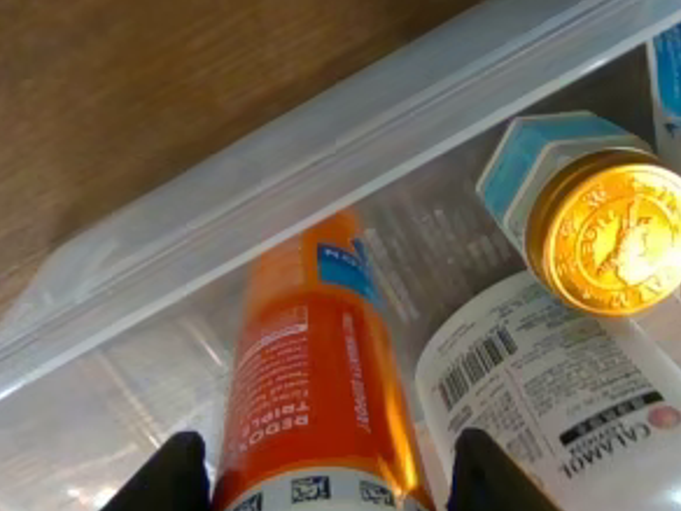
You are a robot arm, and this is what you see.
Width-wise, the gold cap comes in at 37 mm.
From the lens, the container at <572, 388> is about 173 mm away.
